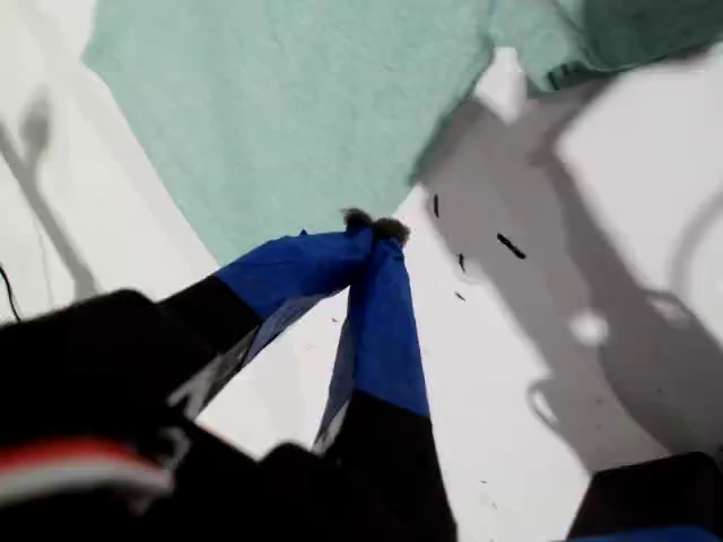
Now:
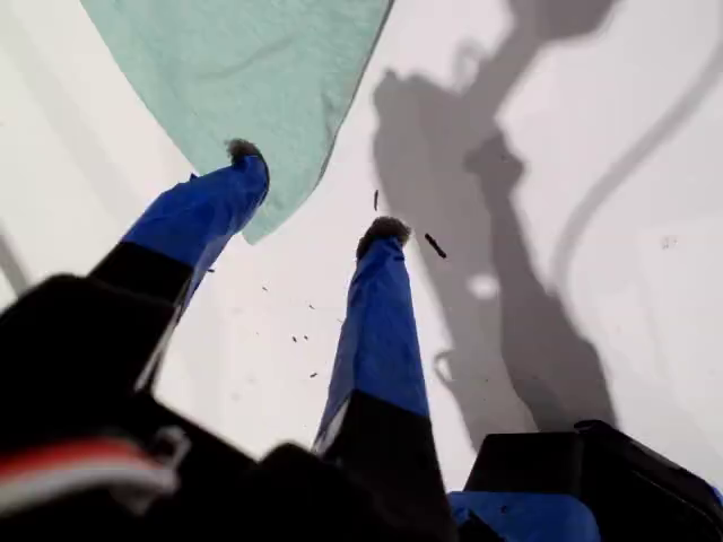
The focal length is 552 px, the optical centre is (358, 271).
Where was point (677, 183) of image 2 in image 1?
out of view
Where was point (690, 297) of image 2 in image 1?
out of view
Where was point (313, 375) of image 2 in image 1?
hidden
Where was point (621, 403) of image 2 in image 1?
out of view
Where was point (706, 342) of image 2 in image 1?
out of view
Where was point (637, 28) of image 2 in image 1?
out of view
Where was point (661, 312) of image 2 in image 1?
out of view
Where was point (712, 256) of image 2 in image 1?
out of view
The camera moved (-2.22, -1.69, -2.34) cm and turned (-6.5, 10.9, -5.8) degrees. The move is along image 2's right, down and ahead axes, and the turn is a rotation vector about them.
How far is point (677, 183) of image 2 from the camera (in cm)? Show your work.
Same point in image 1: out of view, so can't triangulate
Depth by eye ~ 20.1 cm
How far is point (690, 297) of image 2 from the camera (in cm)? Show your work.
Same point in image 1: out of view, so can't triangulate
Depth by eye ~ 21.1 cm
